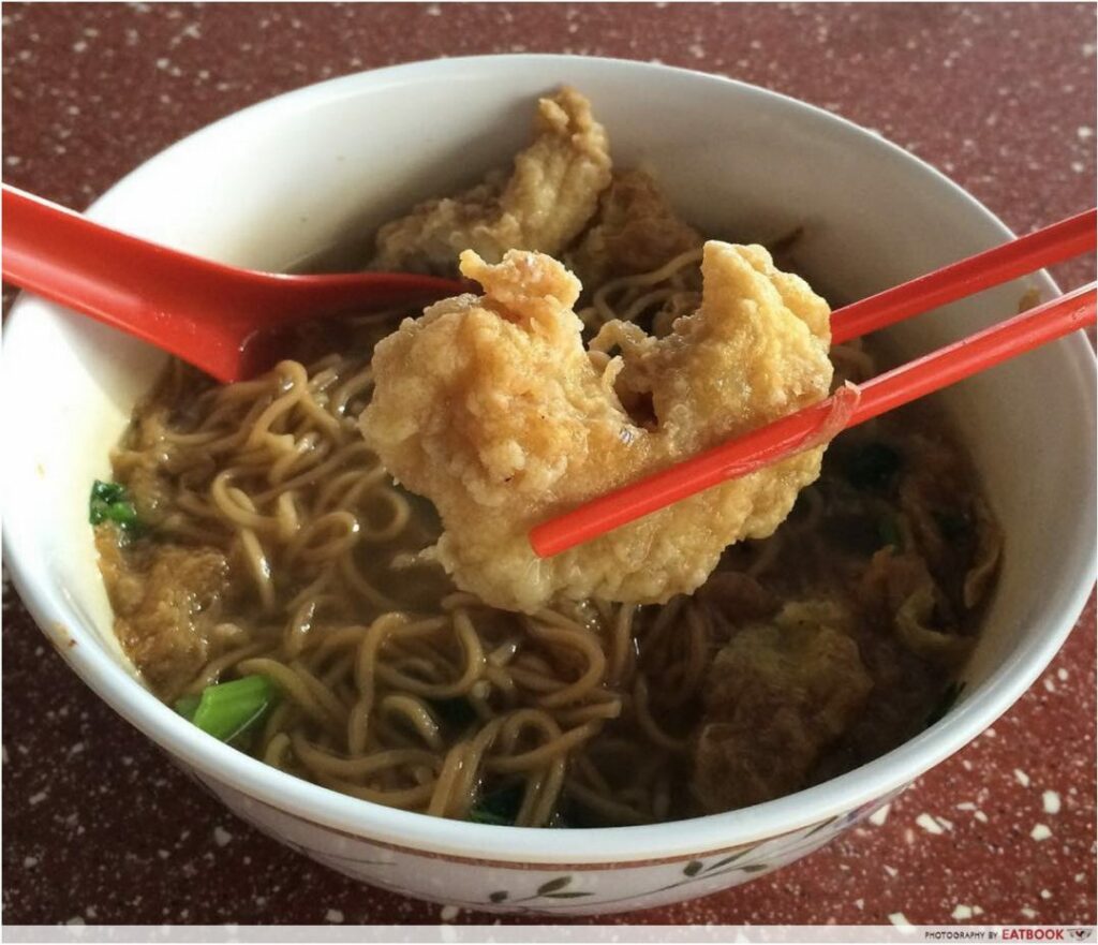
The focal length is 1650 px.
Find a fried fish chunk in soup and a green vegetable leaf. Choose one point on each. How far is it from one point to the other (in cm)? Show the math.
Fried fish chunk in soup: pixel (575, 430), depth ≈ 23.5 cm
Green vegetable leaf: pixel (230, 707), depth ≈ 26.4 cm
Offset in the image plane ≈ 7.0 cm
Depth offset = 26.4 - 23.5 = 2.9 cm
Total distance = √(offset in the image plane² + depth offset²) = √(7.0² + 2.9²) = 7.6 cm
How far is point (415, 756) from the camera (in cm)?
26.7
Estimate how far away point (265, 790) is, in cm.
21.6
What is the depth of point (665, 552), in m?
0.243
